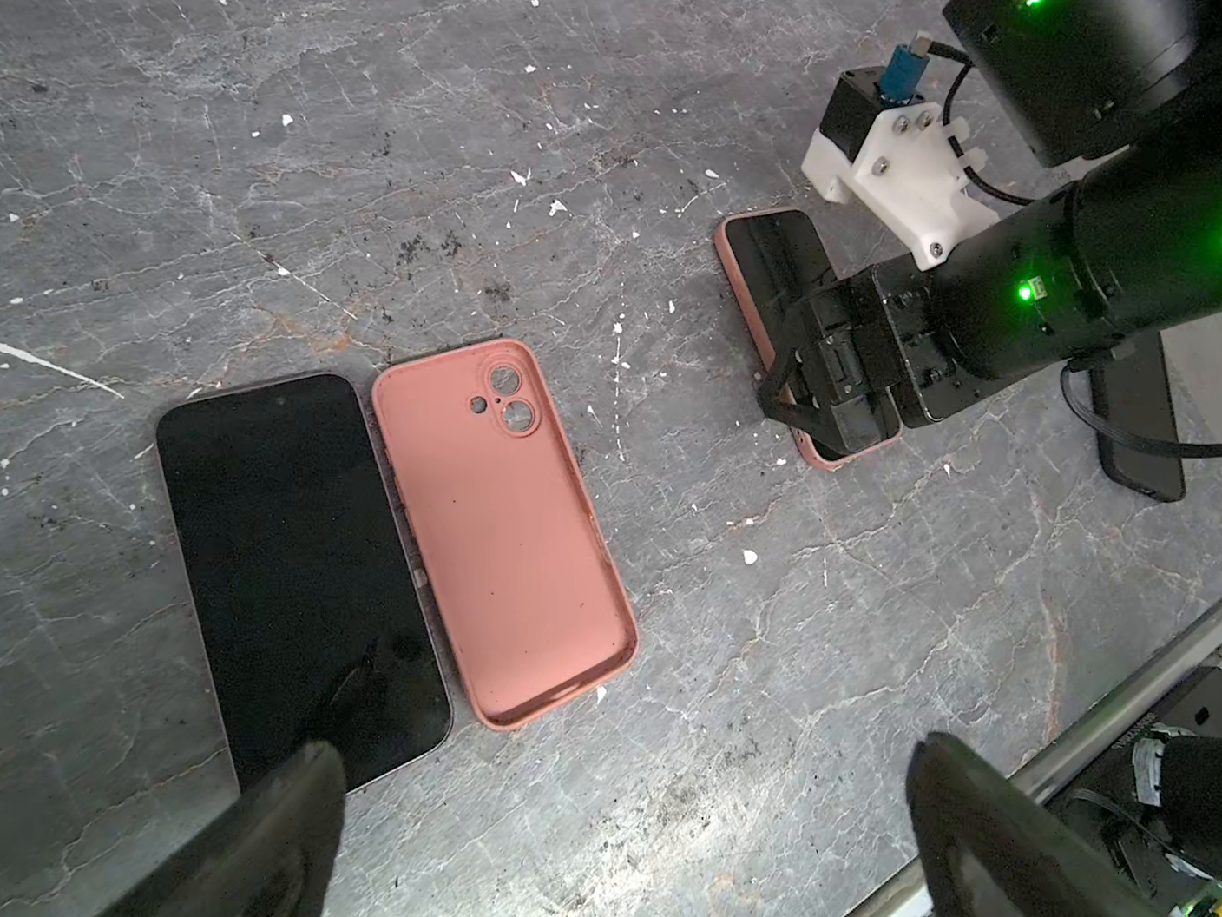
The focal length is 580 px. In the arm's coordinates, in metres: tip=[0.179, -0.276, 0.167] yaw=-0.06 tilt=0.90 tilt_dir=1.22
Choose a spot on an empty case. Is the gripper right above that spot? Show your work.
Empty case: pixel (509, 533)
Going straight down, the gripper lands at: (486, 739)
Offset right in the image ≈ 0.002 m
Offset up in the image ≈ 0.077 m
Image right, in the arm's axes = (cos(yaw), sin(yaw)) = (cos(-0.06), sin(-0.06)) = (0.998, -0.060)
Image up, in the arm's axes = (-sin(yaw), cos(yaw)) = (0.060, 0.998)
Move = offset right × image right + offset up × image up = 0.002 × (0.998, -0.060) + 0.077 × (0.060, 0.998) = (0.007, 0.077) m
New position = tip + move = (0.179, -0.276) + (0.007, 0.077) = (0.186, -0.199) m
Distance to move = √(0.007² + 0.077²) = 0.077 m
Lined up (within 0.02 m)? 0.077 ≥ 0.02, so no
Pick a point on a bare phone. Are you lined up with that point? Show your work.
Bare phone: pixel (300, 568)
Going straight down, the gripper lands at: (486, 739)
Offset right in the image ≈ -0.076 m
Offset up in the image ≈ 0.058 m
Image right, in the arm's axes = (cos(yaw), sin(yaw)) = (cos(-0.06), sin(-0.06)) = (0.998, -0.060)
Image up, in the arm's axes = (-sin(yaw), cos(yaw)) = (0.060, 0.998)
Move = offset right × image right + offset up × image up = -0.076 × (0.998, -0.060) + 0.058 × (0.060, 0.998) = (-0.072, 0.062) m
New position = tip + move = (0.179, -0.276) + (-0.072, 0.062) = (0.107, -0.214) m
Distance to move = √((-0.072)² + 0.062²) = 0.095 m
Lined up (within 0.02 m)? 0.095 ≥ 0.02, so no
